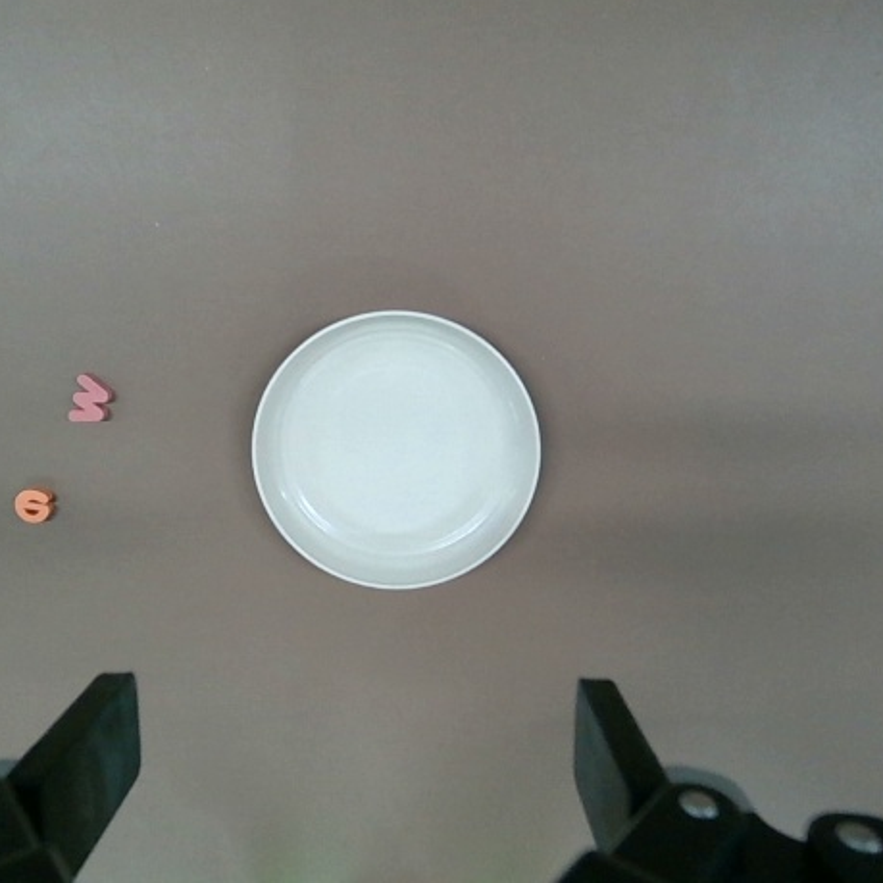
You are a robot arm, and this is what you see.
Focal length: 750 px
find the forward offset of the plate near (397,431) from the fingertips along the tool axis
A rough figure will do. 37 cm forward.
